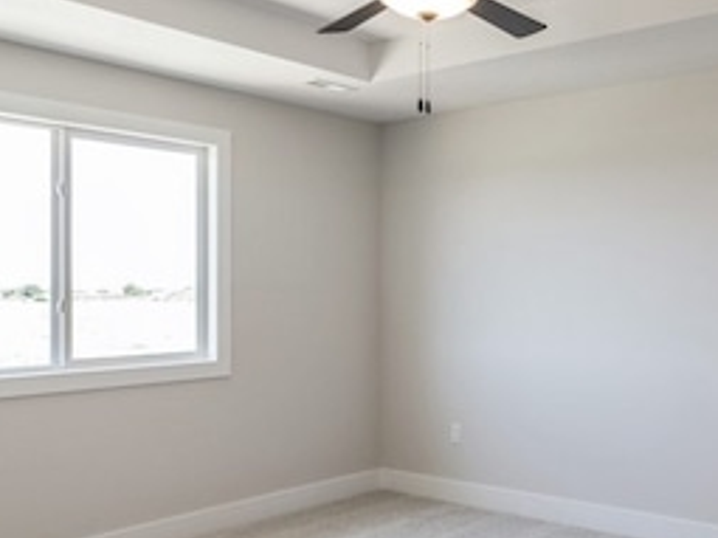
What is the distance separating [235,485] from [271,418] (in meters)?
0.45

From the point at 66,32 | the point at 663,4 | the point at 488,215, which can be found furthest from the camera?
the point at 488,215

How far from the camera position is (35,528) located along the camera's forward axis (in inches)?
167

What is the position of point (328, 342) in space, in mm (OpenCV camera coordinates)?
(-156, 490, 5424)

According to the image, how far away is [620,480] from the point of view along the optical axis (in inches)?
168

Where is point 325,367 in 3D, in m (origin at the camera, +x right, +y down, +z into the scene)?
(-0.17, 0.65, 5.40)

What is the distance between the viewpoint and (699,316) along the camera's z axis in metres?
3.95

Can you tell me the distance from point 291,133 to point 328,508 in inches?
92.9

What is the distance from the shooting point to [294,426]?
521cm

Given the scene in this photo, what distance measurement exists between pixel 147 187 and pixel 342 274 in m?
1.33

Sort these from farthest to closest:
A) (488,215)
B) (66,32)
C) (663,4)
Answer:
(488,215) → (66,32) → (663,4)

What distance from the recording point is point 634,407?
423cm

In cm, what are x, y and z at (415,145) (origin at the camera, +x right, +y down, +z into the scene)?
(42, -83, 548)

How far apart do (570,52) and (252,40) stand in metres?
1.53

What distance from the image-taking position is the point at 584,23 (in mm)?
3604

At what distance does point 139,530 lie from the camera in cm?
451

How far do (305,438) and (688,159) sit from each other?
2929mm

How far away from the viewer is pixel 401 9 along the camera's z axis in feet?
8.80

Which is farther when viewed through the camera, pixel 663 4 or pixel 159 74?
pixel 159 74

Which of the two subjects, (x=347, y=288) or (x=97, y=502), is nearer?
(x=97, y=502)

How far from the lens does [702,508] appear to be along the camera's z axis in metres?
3.90

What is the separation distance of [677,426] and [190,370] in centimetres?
272

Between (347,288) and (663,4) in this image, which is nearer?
(663,4)
